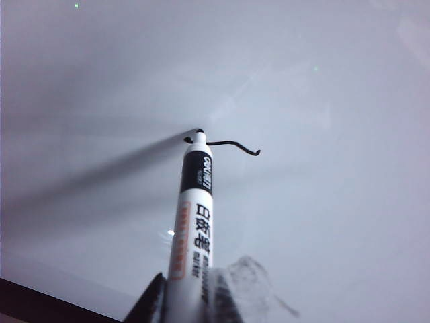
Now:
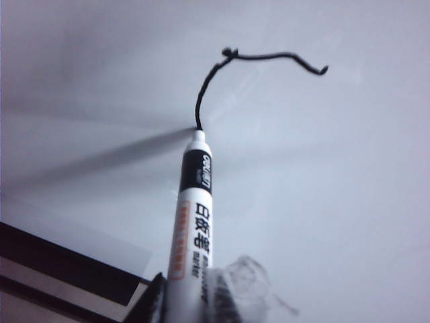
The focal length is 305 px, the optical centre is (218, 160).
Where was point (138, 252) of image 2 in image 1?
[124, 297]
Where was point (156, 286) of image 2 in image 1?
on the gripper
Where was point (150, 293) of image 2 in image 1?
on the gripper
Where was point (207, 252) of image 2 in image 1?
on the gripper
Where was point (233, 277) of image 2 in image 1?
on the gripper
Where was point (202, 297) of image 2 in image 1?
on the gripper
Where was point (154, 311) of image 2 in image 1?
on the gripper
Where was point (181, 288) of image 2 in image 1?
on the gripper
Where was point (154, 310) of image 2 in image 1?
on the gripper
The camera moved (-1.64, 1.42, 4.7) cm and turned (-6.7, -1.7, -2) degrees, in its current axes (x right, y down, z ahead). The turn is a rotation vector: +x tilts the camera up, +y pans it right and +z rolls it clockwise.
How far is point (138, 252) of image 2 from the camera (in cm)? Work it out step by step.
In image 1: (124, 297)
Lens distortion: small
Without the rotation = (124, 297) rotated by (6.7, 1.7, 2) degrees = (134, 252)
Disparity in x = 134 − 138 = -4 px, too small to triangulate
Depth by eye ≈ 33.6 cm
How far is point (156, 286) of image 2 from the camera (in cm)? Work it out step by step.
In image 1: it moves with the camera, so can't triangulate
Depth by eye ≈ 9.3 cm
